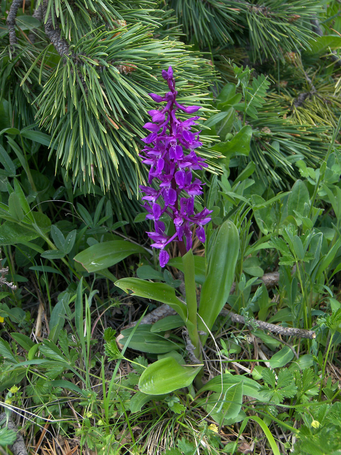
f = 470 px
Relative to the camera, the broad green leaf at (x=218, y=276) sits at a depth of 31.9 cm.
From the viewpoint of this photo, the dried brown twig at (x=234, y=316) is 33.4 cm away.
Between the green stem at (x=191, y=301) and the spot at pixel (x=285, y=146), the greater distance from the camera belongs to the spot at pixel (x=285, y=146).
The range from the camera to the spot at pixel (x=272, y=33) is 41.3 cm.
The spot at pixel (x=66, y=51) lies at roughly 30.7 cm from the camera.
